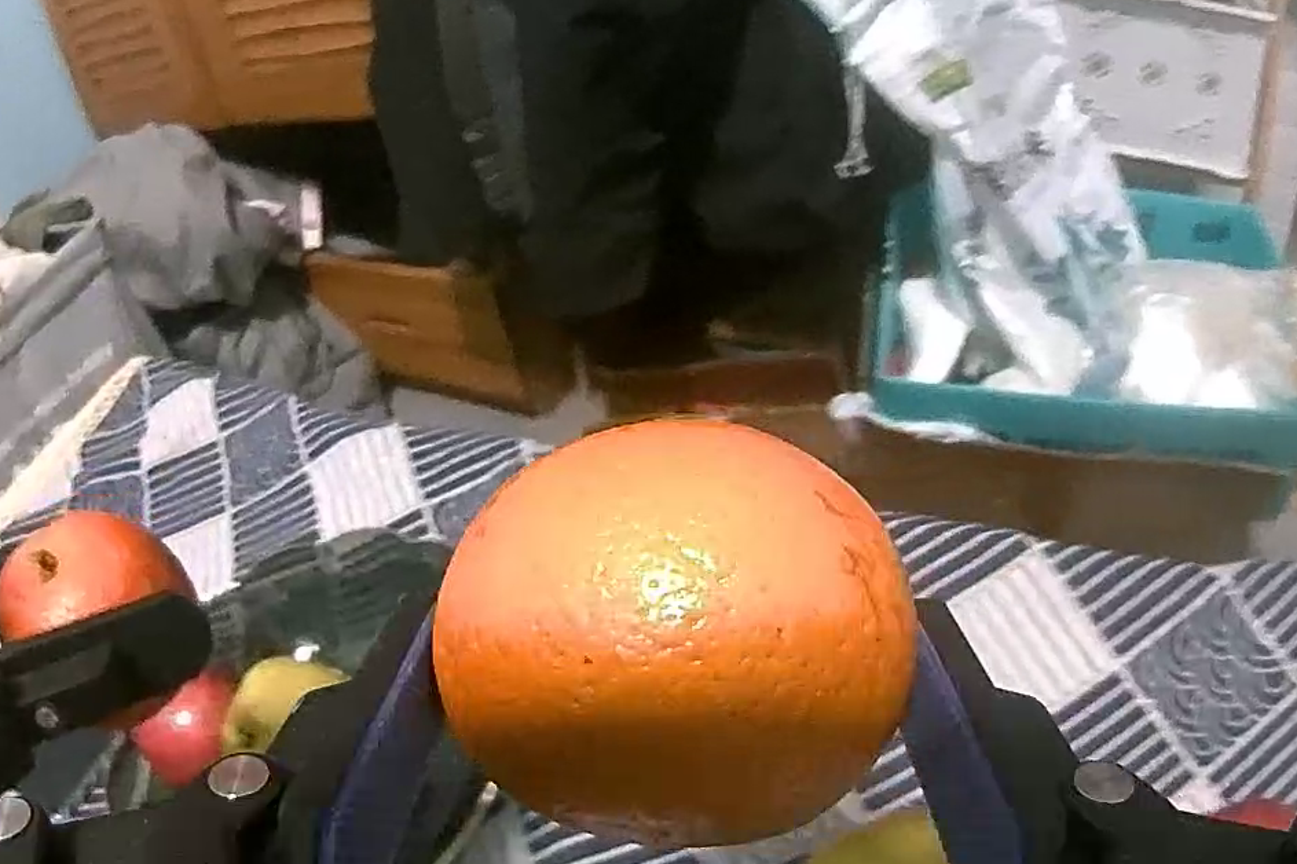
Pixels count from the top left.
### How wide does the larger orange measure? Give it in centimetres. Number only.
5.9

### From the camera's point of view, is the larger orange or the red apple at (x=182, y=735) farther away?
red apple

